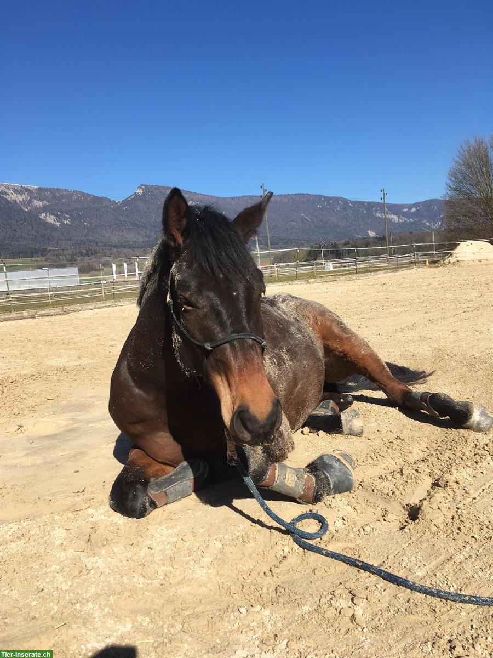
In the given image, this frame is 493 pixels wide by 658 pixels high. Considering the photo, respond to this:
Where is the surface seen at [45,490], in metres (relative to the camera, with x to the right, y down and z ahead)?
(-1.59, 1.28, 3.47)

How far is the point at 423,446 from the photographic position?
381cm

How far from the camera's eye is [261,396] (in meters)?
2.05

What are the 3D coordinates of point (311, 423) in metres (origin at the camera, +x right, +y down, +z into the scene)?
(0.67, 0.96, 4.46)

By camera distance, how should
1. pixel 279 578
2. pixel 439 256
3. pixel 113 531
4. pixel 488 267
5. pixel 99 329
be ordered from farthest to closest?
pixel 439 256, pixel 488 267, pixel 99 329, pixel 113 531, pixel 279 578

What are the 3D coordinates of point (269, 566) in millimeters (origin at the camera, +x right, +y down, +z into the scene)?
(125, 1299, 2396)

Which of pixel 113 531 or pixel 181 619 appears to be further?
pixel 113 531

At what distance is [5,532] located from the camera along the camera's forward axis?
9.41 ft

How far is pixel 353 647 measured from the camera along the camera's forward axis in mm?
1826

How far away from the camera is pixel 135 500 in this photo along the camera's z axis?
9.45 feet

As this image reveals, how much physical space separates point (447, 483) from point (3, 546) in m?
2.95

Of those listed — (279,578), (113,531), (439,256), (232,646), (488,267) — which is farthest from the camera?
(439,256)

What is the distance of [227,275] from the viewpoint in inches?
90.8

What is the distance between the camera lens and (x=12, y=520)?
3043mm

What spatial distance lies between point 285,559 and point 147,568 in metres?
0.77

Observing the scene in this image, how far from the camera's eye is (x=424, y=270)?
23.1 meters

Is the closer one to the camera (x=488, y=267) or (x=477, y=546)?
(x=477, y=546)

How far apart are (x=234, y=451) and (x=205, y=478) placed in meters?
0.82

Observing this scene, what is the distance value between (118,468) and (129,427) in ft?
2.64

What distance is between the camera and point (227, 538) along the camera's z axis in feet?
8.74

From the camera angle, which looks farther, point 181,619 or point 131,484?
point 131,484

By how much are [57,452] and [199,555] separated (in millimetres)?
2352

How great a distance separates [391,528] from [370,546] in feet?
0.84
